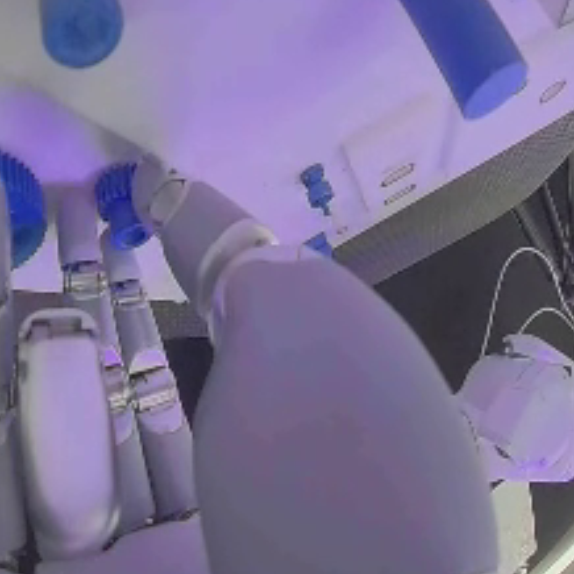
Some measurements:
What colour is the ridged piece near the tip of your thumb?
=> It is blue.
What's the depth to the blue peg at column 82, row 3? Use inches. Number only.
=> 1.5
camera distance: point column 304, row 219 less than point column 222, row 154?
=> No.
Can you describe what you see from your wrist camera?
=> A robotic hand with jointed fingers reaches over a pale, purple-tinted surface with several parts on it, including cylinders and ridged, gear-like pieces. Beyond the surface's edge is a dark area, with a pale device and thin white cables on the right.
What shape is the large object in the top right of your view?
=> It is a cylinder.
